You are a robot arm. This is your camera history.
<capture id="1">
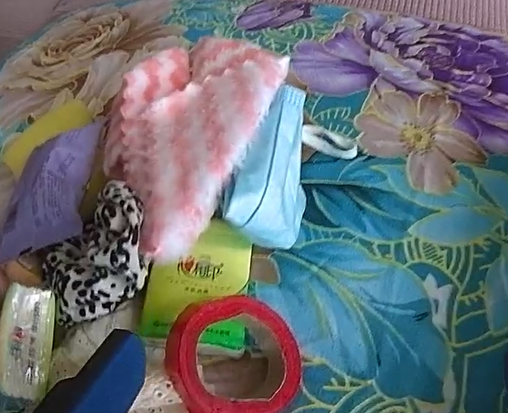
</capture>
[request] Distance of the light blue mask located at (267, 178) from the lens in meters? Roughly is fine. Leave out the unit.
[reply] 0.18
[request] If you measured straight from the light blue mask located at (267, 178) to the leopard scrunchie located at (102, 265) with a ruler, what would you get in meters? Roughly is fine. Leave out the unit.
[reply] 0.08
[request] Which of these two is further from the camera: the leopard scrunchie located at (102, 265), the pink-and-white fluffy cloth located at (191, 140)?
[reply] pink-and-white fluffy cloth
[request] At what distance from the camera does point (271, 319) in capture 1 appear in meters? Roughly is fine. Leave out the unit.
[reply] 0.18
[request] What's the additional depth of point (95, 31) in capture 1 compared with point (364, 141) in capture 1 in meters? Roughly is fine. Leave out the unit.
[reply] 0.18
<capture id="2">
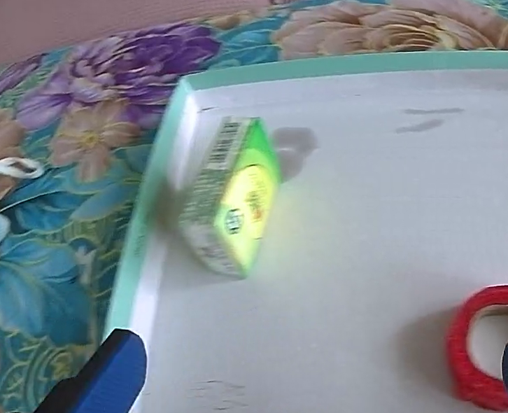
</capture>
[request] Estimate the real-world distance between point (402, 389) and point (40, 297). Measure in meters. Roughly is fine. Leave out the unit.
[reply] 0.21
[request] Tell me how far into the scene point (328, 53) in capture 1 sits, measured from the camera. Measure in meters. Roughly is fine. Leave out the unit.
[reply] 0.32
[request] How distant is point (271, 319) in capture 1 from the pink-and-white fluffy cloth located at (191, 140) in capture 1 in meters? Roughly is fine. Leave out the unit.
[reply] 0.09
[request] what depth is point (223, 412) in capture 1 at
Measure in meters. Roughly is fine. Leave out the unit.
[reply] 0.15
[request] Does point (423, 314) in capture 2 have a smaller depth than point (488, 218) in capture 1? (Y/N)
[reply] Y
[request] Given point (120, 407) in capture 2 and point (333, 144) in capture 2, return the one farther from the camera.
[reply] point (333, 144) in capture 2
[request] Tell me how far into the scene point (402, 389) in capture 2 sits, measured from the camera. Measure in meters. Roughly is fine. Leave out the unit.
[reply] 0.16
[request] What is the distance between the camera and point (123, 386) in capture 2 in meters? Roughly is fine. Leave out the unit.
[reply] 0.10
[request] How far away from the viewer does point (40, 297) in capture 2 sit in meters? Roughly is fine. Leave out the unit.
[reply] 0.23
